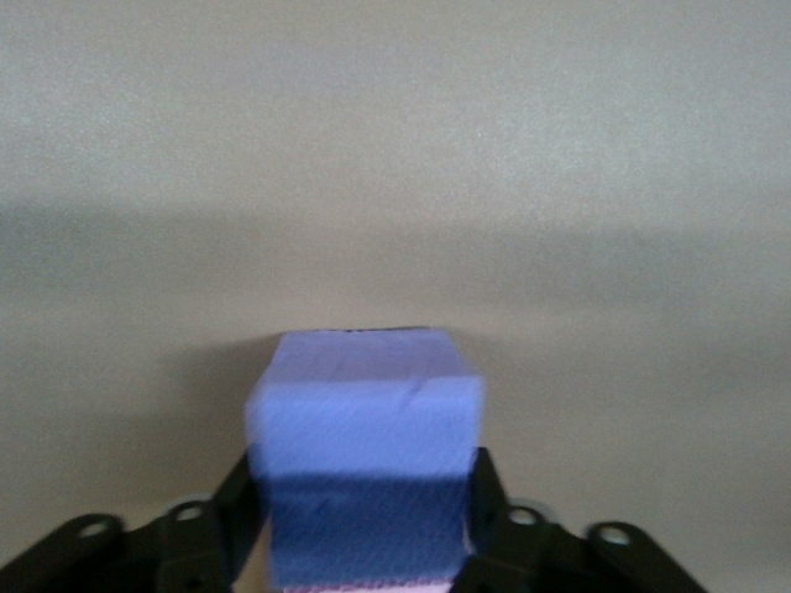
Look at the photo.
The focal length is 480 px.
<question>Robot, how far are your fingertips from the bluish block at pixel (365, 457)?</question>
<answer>4.6 cm.</answer>
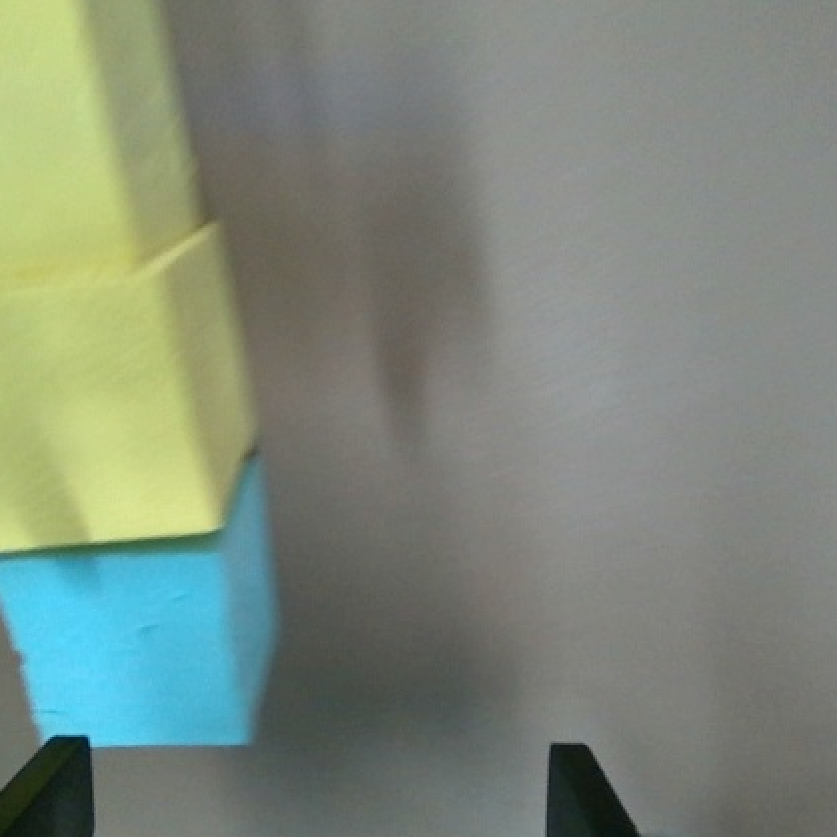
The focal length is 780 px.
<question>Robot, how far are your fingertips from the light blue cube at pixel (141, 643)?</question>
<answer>5.8 cm.</answer>
